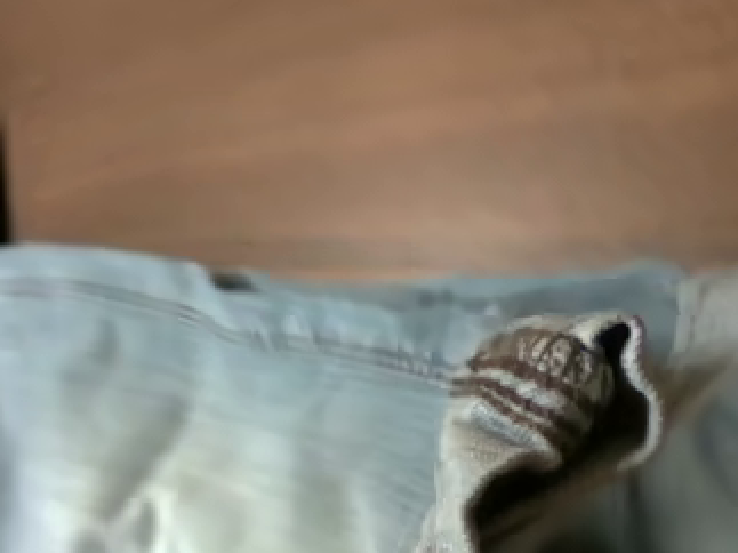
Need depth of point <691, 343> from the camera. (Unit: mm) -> 175mm
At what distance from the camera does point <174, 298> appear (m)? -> 0.334m
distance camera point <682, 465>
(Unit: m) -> 0.166m
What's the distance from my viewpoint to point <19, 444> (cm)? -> 36.7cm
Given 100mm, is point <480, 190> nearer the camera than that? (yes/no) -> no
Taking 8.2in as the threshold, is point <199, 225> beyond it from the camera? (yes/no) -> yes
